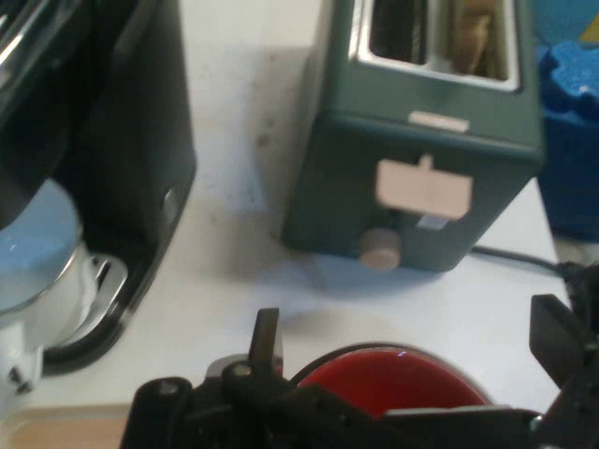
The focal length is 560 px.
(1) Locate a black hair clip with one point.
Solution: I don't see a black hair clip.
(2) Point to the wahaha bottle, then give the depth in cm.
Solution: I can't see the wahaha bottle here.
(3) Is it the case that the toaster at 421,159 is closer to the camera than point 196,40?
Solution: Yes.
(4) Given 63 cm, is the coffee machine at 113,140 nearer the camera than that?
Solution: Yes.
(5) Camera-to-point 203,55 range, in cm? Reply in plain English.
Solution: 50.9 cm from the camera.
